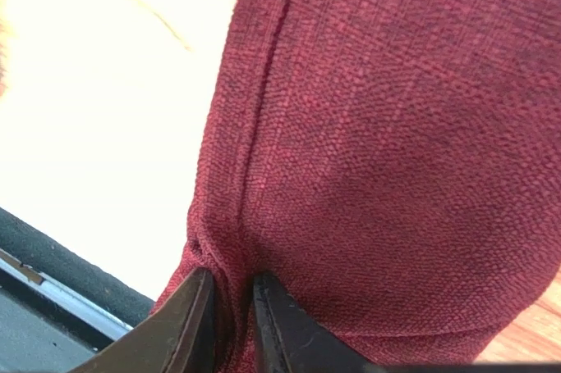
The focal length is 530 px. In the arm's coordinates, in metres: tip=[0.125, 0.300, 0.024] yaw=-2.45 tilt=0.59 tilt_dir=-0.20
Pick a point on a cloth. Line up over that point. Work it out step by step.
Cloth: at (467, 66)
Spot straight below the gripper: (234, 282)
Error right in the picture ≈ 0.052 m
Error up in the picture ≈ 0.061 m
Picture right, in the arm's axes = (cos(yaw), sin(yaw)) = (cos(-2.45), sin(-2.45)) = (-0.770, -0.638)
Picture up, in the arm's axes = (-sin(yaw), cos(yaw)) = (0.638, -0.770)
Move = error right · picture right + error up · picture up = 0.052 · (-0.770, -0.638) + 0.061 · (0.638, -0.770) = (-0.001, -0.080) m
Target = tip + move = (0.125, 0.300) + (-0.001, -0.080) = (0.124, 0.220) m
Distance to move = √((-0.001)² + (-0.080)²) = 0.080 m
Lined up already (within 0.02 m)? 0.080 ≥ 0.02, so no
